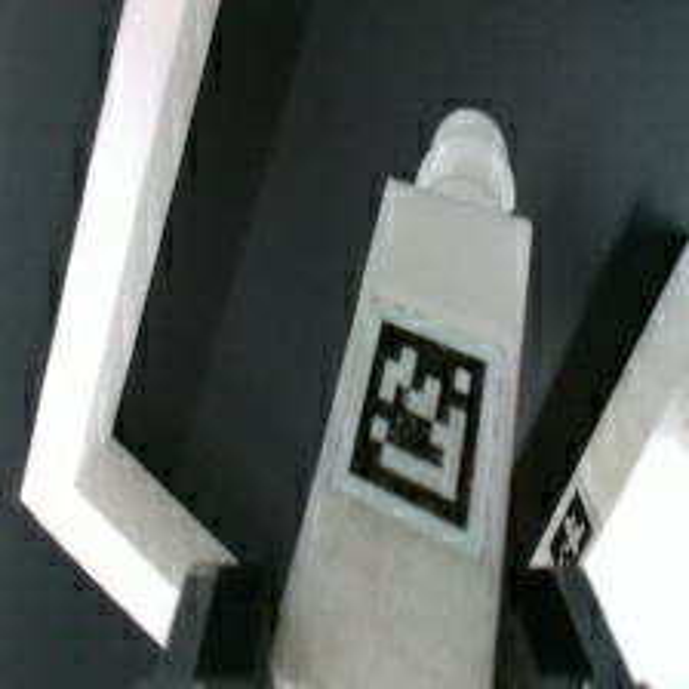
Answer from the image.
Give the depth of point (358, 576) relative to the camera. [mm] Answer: 77
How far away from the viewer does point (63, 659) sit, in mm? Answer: 270
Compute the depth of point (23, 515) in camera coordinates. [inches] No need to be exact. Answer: 10
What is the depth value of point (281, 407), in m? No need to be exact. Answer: 0.22
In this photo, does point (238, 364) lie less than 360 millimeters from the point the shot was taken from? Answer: yes
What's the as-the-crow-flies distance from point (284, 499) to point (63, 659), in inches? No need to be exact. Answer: 6
